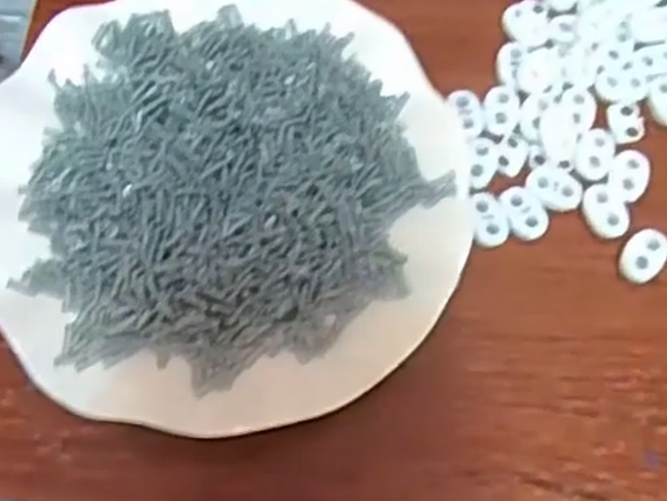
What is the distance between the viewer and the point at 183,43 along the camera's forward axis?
33.1 centimetres

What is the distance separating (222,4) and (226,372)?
0.520ft

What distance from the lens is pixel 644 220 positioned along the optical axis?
344 millimetres

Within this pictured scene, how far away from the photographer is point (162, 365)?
0.286 metres

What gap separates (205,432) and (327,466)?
53 mm

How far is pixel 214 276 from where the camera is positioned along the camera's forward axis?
0.305 metres

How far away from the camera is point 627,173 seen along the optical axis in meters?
0.350

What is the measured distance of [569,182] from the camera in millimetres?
345

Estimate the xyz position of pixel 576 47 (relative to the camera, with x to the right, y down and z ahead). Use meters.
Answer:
(0.104, -0.088, 0.369)

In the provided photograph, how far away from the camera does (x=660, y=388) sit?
32.6 cm

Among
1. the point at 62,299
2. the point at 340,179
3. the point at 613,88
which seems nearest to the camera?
the point at 62,299

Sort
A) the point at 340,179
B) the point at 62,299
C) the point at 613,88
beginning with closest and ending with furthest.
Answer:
the point at 62,299, the point at 340,179, the point at 613,88

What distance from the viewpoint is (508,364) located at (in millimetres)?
322

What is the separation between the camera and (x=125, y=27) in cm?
33.4

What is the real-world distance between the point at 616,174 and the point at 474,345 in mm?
96

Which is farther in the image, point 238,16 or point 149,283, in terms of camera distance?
point 238,16

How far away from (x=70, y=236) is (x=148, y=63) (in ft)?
0.255

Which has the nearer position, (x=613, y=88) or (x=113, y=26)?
(x=113, y=26)

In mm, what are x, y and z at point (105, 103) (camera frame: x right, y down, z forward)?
(-92, -59, 325)

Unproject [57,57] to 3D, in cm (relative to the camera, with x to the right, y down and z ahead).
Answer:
(-11.1, -7.7, 32.3)

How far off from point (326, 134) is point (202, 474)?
0.137 metres

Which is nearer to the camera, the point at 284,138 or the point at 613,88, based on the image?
the point at 284,138

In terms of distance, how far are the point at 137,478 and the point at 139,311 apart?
60mm
